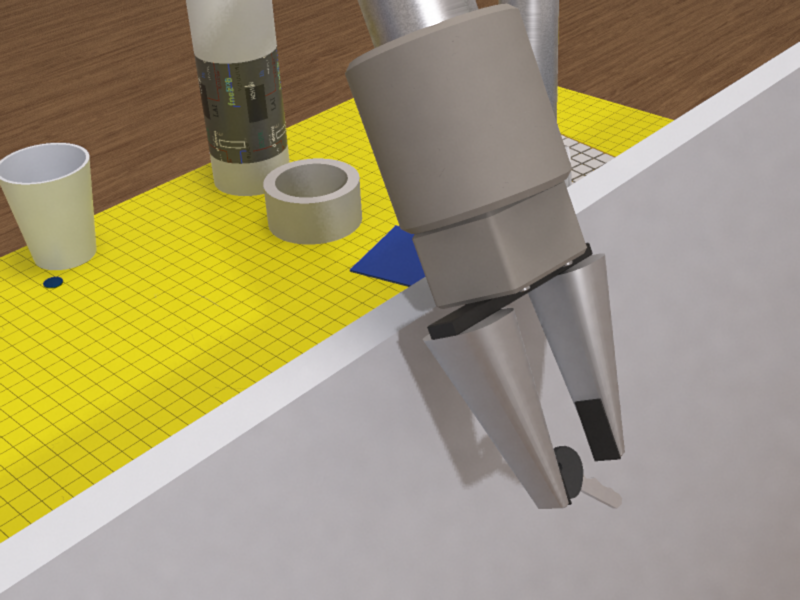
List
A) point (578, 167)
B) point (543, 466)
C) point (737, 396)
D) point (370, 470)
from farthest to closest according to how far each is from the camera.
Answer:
1. point (578, 167)
2. point (737, 396)
3. point (370, 470)
4. point (543, 466)

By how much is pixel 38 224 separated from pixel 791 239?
68.7 centimetres

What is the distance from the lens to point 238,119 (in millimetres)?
1136

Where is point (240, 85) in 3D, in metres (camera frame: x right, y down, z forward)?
(-0.167, -0.224, 1.115)

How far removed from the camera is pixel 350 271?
3.431ft

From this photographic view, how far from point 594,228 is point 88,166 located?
64.1 centimetres

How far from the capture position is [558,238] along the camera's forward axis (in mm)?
436

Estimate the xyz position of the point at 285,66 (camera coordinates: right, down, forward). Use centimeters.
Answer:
(-39.1, -79.7, 363.7)

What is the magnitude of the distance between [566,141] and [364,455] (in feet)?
2.699

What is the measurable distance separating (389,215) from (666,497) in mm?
470

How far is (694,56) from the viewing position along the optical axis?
3557mm

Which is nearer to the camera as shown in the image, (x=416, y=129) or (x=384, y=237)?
(x=416, y=129)

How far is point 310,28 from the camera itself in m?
3.941

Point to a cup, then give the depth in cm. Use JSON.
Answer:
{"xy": [52, 203], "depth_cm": 102.2}

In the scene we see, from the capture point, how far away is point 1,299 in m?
1.032

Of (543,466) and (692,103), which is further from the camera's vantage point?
(692,103)

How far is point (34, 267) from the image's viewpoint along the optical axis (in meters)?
1.079

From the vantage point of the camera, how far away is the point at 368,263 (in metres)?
1.053
